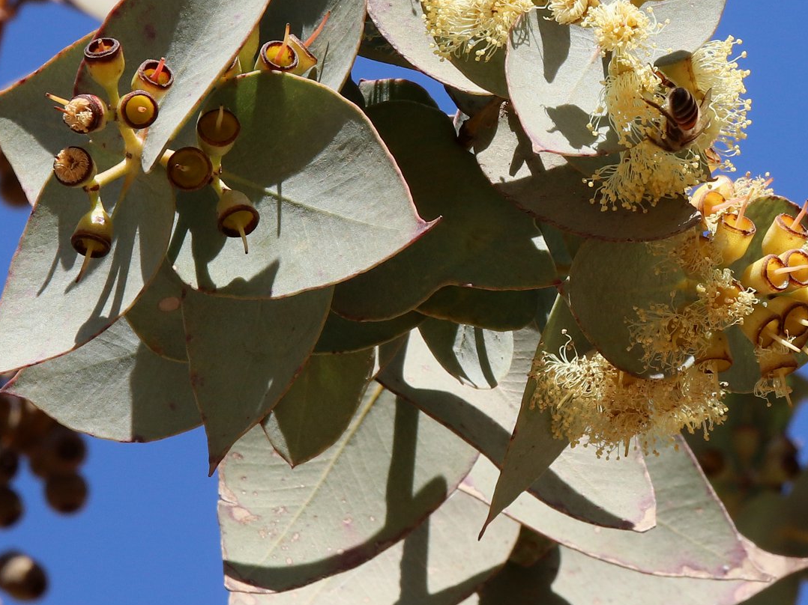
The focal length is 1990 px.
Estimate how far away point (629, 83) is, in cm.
28.6
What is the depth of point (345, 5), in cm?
29.1
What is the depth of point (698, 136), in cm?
28.8
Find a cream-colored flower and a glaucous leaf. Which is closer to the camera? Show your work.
Cream-colored flower: pixel (623, 401), depth ≈ 30.1 cm
Glaucous leaf: pixel (600, 599), depth ≈ 36.5 cm
Compare the depths: 30.1 < 36.5
Answer: cream-colored flower
